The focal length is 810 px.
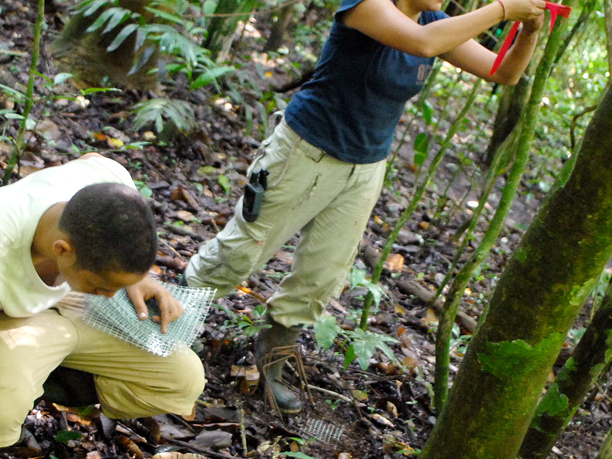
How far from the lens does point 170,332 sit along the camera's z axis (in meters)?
2.59

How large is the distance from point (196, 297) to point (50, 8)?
3.87 meters

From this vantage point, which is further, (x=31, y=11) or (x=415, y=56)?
(x=31, y=11)

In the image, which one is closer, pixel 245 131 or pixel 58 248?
pixel 58 248

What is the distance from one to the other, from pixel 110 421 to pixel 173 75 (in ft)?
12.4

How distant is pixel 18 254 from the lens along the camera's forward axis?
2.09m

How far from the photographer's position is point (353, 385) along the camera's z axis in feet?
12.2

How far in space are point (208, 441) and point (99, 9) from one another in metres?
3.55

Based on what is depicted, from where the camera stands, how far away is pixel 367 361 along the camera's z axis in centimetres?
326

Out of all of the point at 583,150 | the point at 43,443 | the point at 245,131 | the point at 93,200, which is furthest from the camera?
the point at 245,131

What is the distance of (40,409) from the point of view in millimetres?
2740

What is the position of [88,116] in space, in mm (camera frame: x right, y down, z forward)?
(-1387, -722, 5122)

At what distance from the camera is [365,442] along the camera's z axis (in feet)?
10.8

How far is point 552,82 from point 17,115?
781 centimetres

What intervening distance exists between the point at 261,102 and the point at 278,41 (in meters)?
2.37

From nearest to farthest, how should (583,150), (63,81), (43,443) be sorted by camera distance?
(583,150) < (43,443) < (63,81)

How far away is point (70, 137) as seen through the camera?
4.72 meters

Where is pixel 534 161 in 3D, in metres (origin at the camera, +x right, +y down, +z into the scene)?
(2.52, -0.75, 9.14)

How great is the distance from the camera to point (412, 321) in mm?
4565

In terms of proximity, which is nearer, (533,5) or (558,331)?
(558,331)

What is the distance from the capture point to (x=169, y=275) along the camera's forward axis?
384 cm

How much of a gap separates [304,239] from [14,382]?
1.52 m

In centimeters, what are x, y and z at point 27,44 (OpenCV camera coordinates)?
(-190, -125, 545)
